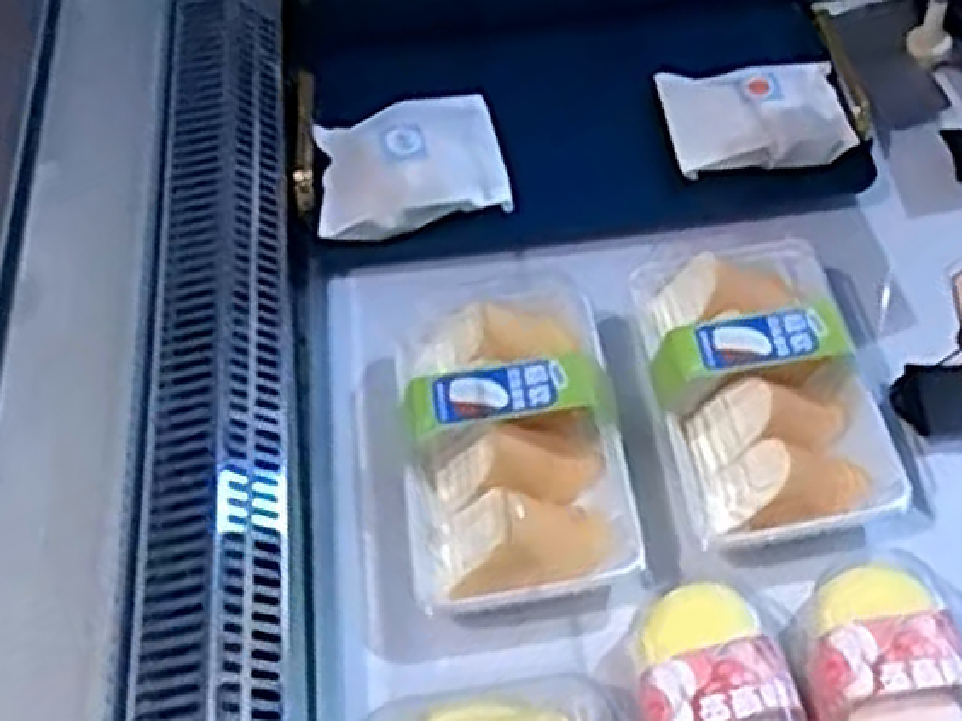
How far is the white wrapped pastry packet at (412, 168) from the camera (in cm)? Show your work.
Edge pixels: (318, 217), (508, 171)
Real span ≈ 13.7 cm
Apparent span = √((508 − 318)² + (217 − 171)²) = 195 px
Focal length ≈ 1320 px
Distance from the camera = focal length × real span / apparent span = 1320 × 13.7 / 195 = 92.7 cm
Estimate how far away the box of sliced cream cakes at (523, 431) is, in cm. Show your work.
Edge pixels: (487, 292), (545, 600)
Real span ≈ 18.5 cm
Apparent span = √((545 − 487)² + (600 − 292)²) = 313 px
Distance from the camera = focal length × real span / apparent span = 1320 × 18.5 / 313 = 78.0 cm
